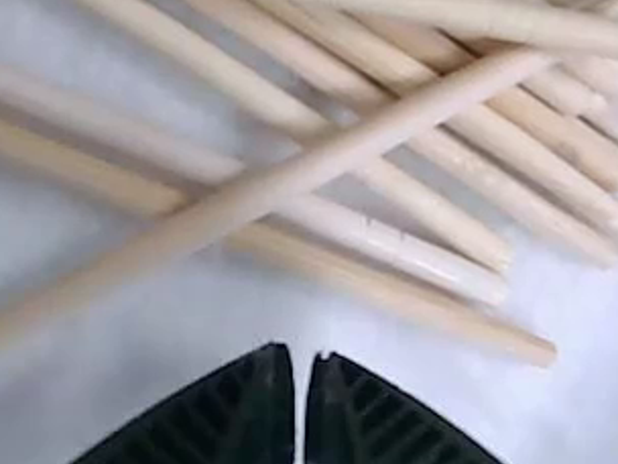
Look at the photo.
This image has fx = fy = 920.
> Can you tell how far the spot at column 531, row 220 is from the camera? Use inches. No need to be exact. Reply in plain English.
Relative to the camera, the spot at column 531, row 220 sits at a depth of 7 in.
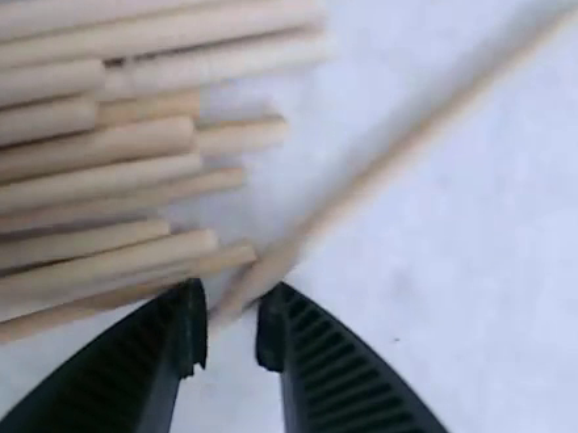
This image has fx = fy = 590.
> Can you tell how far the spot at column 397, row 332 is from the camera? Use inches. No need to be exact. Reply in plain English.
Relative to the camera, the spot at column 397, row 332 sits at a depth of 6 in.
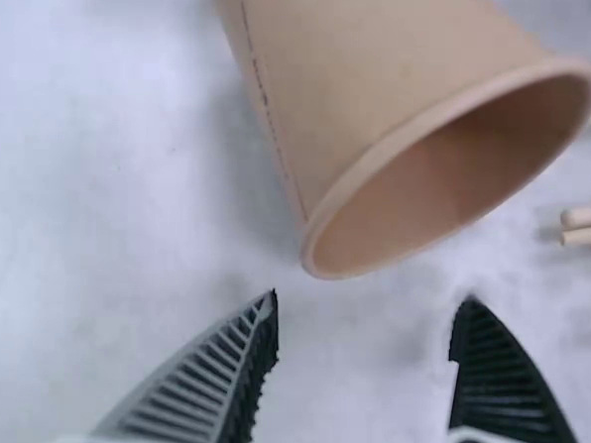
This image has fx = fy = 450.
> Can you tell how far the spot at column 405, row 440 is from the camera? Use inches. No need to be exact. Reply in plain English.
Relative to the camera, the spot at column 405, row 440 sits at a depth of 6 in.
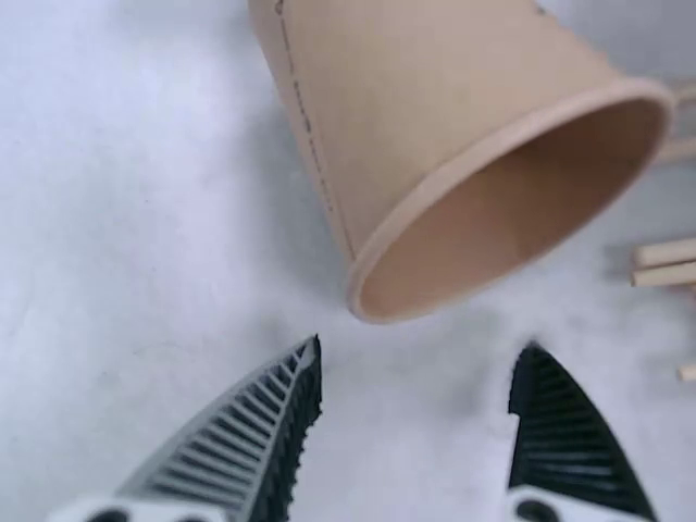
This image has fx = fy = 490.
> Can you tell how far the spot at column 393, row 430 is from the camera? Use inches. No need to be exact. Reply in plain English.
Relative to the camera, the spot at column 393, row 430 sits at a depth of 6 in.
